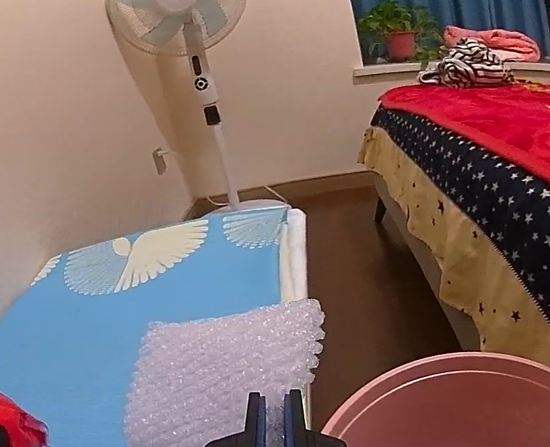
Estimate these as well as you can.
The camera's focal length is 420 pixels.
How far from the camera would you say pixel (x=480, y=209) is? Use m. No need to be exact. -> Around 0.46 m.
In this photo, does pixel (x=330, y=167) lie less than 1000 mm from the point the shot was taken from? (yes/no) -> No.
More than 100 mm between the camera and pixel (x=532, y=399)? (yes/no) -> Yes.
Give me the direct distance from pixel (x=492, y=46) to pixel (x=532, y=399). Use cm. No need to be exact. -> Around 169 cm.
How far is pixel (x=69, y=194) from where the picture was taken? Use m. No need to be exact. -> Around 0.83 m.
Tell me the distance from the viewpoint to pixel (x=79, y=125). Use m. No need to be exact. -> Around 0.91 m.
